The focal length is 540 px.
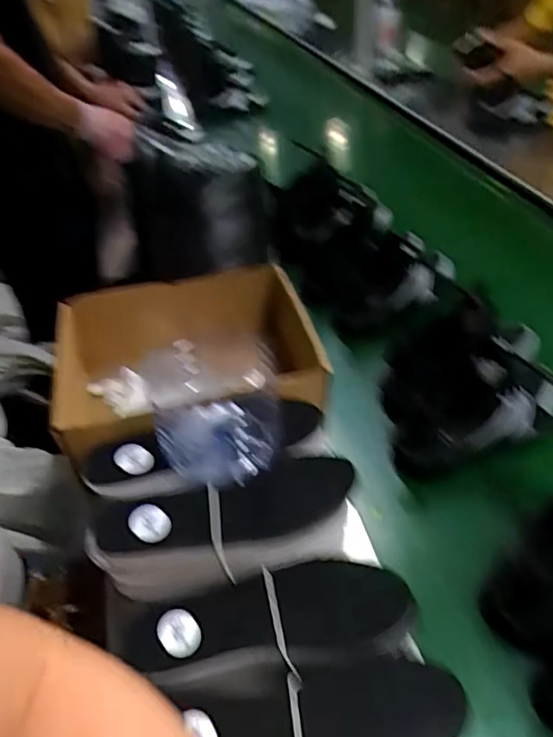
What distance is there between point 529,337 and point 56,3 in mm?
1268

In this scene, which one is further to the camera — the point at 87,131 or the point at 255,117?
the point at 255,117

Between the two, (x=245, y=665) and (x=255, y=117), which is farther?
(x=255, y=117)

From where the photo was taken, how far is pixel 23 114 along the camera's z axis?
943 millimetres

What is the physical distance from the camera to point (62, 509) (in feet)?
3.054

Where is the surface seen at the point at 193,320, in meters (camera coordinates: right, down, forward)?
(-0.102, -0.059, 0.661)

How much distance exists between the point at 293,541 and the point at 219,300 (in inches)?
13.25

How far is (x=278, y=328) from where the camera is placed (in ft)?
2.220

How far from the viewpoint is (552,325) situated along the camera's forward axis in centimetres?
111.0

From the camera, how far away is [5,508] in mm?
928

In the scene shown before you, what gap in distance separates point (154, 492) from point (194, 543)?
6.0cm

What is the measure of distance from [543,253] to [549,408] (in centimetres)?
54.9

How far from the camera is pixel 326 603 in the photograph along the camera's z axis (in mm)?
406

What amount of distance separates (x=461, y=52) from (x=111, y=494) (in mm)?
1775

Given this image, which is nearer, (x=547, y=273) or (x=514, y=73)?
(x=547, y=273)

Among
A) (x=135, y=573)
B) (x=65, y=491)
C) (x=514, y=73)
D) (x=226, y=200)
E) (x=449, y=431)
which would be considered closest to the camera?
(x=135, y=573)

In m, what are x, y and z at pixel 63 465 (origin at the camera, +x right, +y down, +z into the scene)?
(-0.379, 0.172, 0.957)

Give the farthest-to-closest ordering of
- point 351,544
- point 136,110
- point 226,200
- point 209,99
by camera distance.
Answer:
point 209,99
point 136,110
point 226,200
point 351,544

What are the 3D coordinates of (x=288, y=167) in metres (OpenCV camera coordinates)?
(0.021, -0.345, 0.923)

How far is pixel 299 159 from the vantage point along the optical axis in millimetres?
896

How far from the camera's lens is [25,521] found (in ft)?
3.050

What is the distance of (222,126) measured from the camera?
1253 mm
